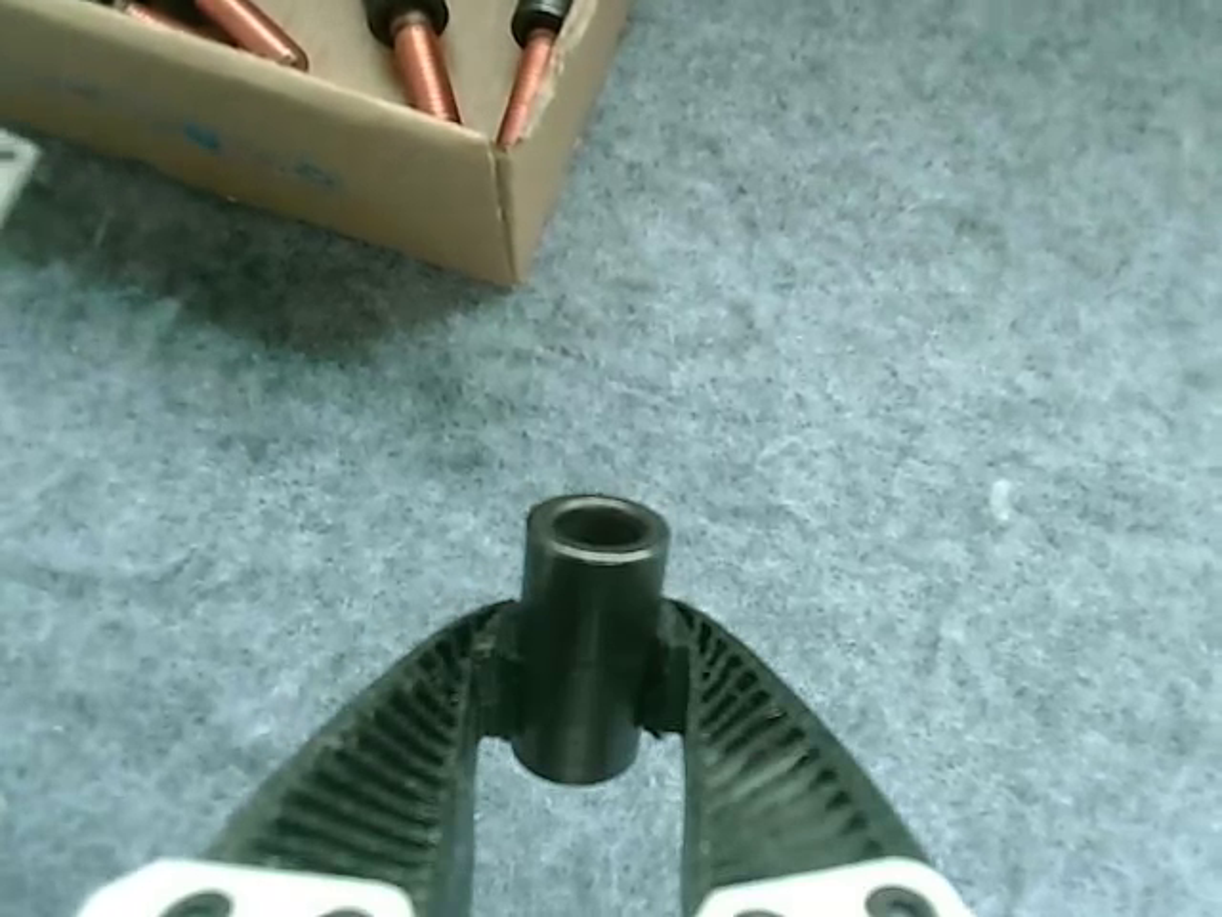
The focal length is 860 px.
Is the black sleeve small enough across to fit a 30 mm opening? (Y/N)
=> Y
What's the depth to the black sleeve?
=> 108 mm
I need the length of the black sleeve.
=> 39 mm
